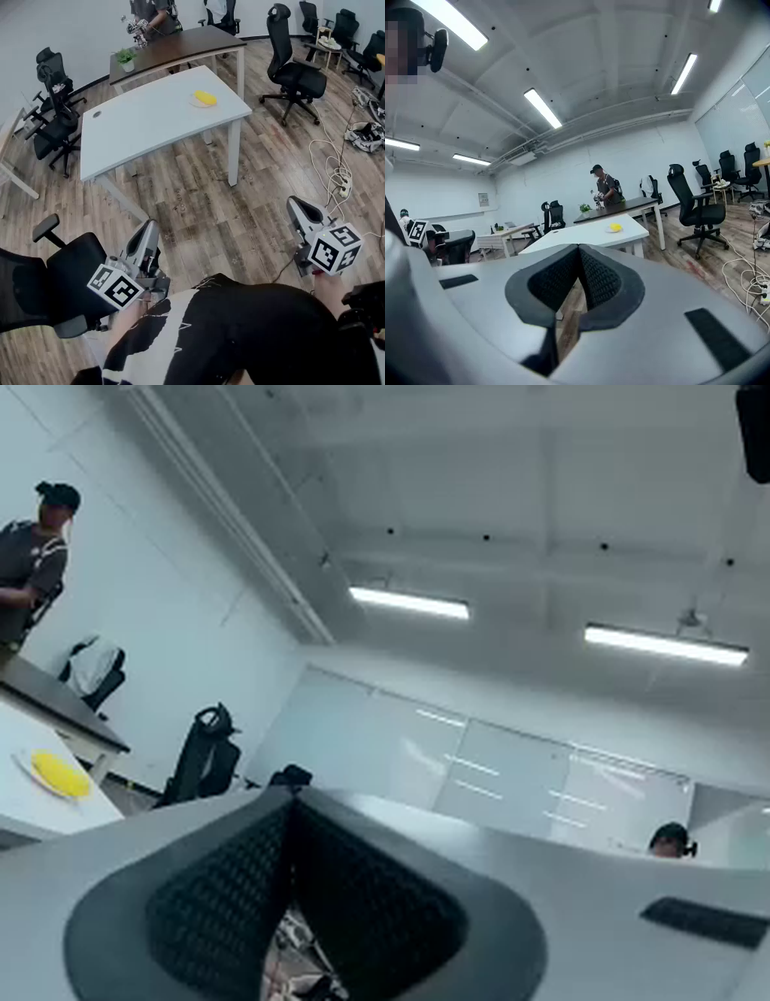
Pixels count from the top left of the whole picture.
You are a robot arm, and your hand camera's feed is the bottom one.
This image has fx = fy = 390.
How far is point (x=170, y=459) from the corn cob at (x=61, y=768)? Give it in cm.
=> 322.3cm
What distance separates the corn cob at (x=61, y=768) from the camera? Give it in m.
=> 0.639m
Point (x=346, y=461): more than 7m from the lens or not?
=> no
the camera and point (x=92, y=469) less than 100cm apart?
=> no
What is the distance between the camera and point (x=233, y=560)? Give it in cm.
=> 402.4cm
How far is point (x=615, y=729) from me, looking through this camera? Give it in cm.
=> 381.6cm
